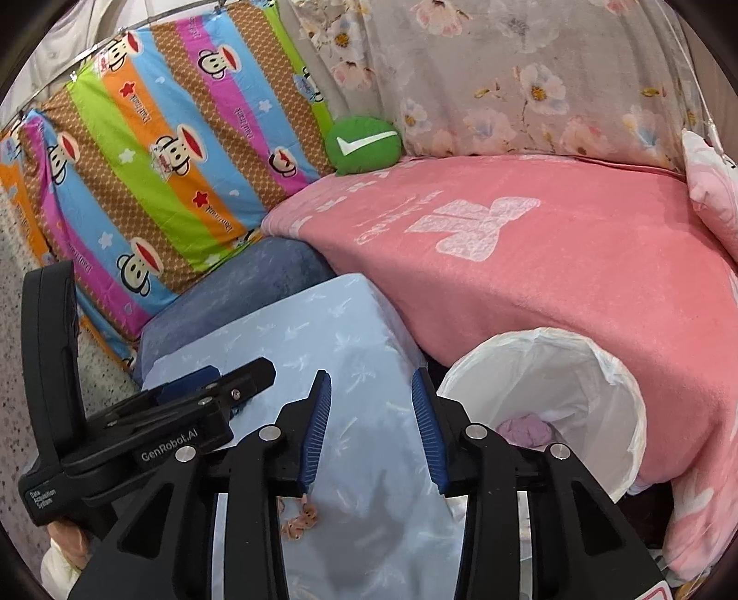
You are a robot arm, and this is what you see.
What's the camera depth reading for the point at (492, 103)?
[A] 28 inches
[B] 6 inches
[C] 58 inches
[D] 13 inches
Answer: A
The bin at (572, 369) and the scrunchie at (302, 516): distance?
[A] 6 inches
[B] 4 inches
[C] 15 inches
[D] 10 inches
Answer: C
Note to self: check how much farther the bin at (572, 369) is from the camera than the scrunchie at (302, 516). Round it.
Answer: 2 inches
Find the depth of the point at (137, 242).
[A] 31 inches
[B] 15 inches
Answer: A
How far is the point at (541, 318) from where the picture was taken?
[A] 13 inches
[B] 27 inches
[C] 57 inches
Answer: A
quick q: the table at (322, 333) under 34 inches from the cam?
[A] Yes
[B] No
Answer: A
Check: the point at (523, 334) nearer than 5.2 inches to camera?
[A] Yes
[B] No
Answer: B
